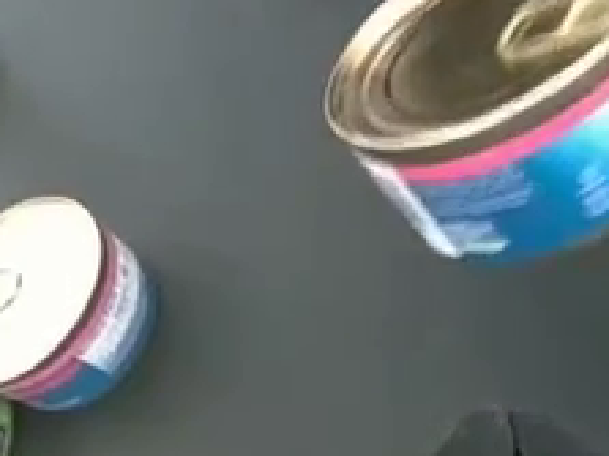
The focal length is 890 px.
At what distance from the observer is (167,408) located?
36.8 centimetres

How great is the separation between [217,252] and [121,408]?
0.252 ft

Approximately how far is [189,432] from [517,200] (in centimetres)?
21.9

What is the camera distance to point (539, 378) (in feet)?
0.966

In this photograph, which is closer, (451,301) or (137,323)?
(451,301)

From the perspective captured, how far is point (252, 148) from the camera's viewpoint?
418 mm

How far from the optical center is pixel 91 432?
1.250 feet

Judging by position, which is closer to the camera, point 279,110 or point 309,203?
point 309,203

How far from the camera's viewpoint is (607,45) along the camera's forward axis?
0.542ft

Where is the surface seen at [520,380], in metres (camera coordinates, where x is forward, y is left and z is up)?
(0.297, -0.075, -0.053)

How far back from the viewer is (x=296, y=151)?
0.404m

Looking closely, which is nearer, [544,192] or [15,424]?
[544,192]

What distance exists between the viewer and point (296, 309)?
36.0cm

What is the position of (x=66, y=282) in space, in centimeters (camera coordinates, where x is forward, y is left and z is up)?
(37.0, 9.3, -2.3)

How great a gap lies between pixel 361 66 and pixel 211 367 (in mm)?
191

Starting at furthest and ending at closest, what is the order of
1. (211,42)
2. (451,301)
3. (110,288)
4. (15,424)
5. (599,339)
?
(211,42) → (15,424) → (110,288) → (451,301) → (599,339)

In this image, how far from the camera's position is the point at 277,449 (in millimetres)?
333

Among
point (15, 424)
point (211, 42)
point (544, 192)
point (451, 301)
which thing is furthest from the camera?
point (211, 42)

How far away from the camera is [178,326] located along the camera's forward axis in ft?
1.269

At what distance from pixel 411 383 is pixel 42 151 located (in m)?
0.266

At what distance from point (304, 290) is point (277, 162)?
7.1 cm

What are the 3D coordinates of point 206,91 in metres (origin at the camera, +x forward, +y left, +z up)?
(0.454, 0.046, 0.066)

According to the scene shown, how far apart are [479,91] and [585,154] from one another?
0.027 m
